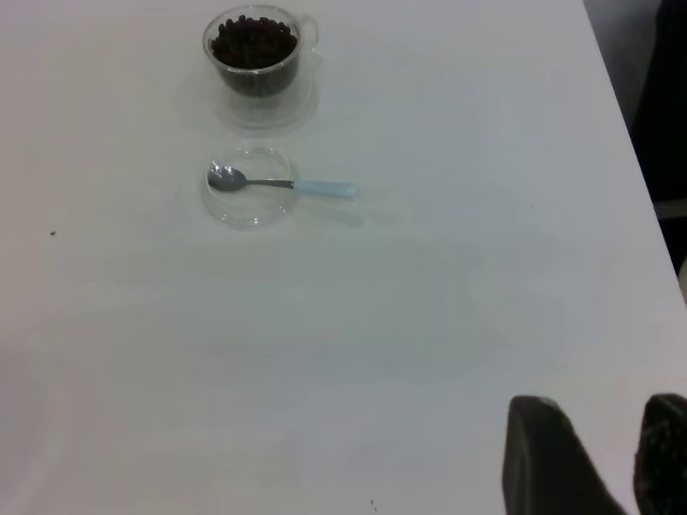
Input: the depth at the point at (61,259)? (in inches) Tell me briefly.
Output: Close to 21.7 in.
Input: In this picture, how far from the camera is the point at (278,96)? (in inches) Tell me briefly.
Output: 23.8 in, roughly.
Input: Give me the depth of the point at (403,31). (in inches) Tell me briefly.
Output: The depth is 26.8 in.
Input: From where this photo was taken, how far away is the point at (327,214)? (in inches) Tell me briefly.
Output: 22.3 in or so.
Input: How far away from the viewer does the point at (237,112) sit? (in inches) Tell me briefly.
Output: The camera is 24.7 in from the point at (237,112).
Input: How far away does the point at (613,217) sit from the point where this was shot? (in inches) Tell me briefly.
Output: Approximately 21.8 in.
